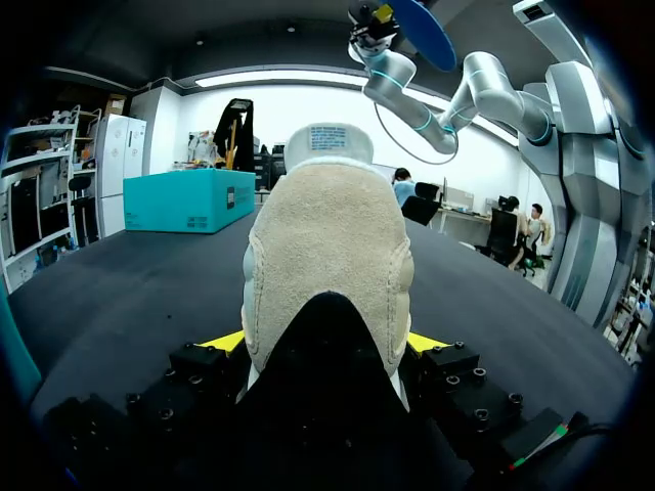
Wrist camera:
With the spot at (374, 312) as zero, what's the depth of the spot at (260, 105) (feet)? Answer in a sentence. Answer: It's 8.6 feet farther away.
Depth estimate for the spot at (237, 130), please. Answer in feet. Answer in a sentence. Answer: The depth is 7.0 feet.
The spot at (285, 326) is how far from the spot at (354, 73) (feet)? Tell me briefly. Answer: Best guess: 11.3 feet.
